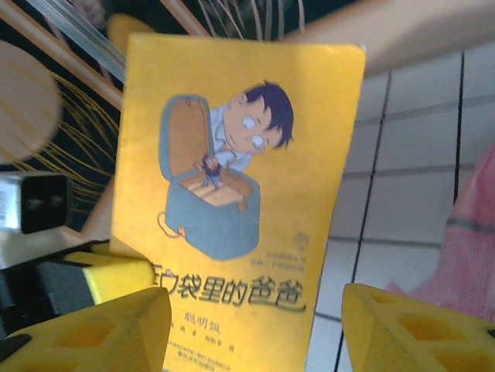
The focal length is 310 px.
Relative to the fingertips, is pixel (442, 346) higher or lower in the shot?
In the shot, pixel (442, 346) appears lower than the fingertips.
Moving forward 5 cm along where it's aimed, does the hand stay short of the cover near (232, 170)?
Yep.
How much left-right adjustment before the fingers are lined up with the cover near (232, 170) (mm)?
My estimate is 11 mm left.
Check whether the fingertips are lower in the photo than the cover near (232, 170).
Yep.
